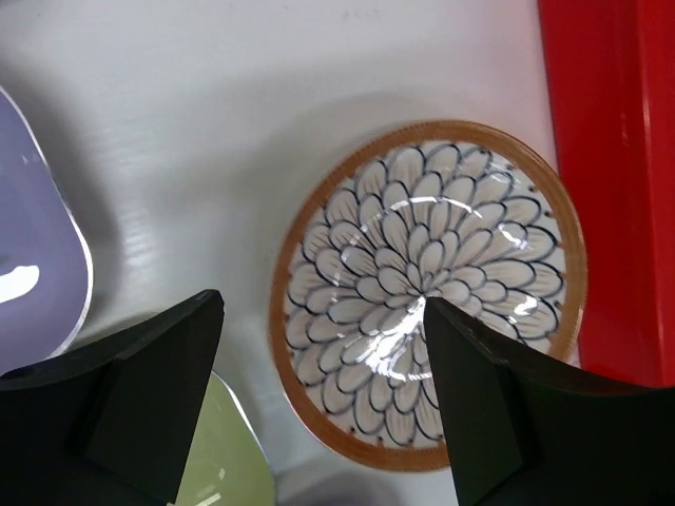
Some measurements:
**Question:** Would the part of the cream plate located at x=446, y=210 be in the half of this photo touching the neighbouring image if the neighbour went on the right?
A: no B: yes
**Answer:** B

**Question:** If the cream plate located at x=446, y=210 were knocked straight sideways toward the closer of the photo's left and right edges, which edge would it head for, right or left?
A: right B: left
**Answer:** A

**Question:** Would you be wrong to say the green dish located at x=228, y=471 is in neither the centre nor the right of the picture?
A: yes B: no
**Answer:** B

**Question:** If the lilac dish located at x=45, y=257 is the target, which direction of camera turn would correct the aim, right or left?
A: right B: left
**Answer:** B

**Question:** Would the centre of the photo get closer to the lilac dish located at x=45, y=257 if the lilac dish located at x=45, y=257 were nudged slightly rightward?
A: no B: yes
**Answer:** B

